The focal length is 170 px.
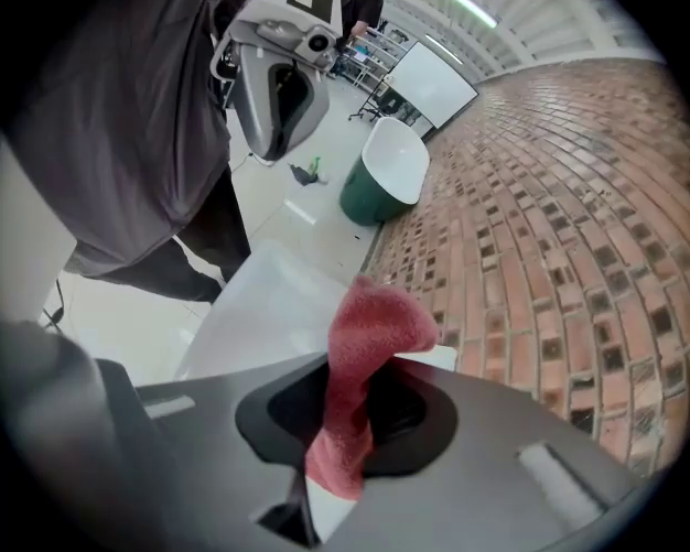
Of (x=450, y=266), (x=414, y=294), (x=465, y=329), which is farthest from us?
(x=414, y=294)

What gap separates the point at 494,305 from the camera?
0.35 m

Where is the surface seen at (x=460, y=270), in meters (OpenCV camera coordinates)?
(0.404, -0.018, 0.515)

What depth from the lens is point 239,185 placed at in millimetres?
1200

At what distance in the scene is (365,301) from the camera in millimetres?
96

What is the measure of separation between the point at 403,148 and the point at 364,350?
2.08m

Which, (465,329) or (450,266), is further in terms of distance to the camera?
(450,266)

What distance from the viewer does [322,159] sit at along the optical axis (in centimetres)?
164.5

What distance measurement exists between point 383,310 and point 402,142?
2120 millimetres

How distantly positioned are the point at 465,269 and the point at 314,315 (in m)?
0.52

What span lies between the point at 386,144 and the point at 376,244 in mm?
1094

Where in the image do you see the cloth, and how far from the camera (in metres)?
(362,367), 0.086 metres

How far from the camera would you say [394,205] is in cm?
116.9

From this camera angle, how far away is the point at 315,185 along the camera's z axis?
1481mm

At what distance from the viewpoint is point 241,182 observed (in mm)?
1213

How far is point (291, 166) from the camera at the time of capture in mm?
1437

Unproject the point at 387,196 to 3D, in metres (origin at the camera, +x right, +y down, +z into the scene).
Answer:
(0.303, -0.567, 1.099)
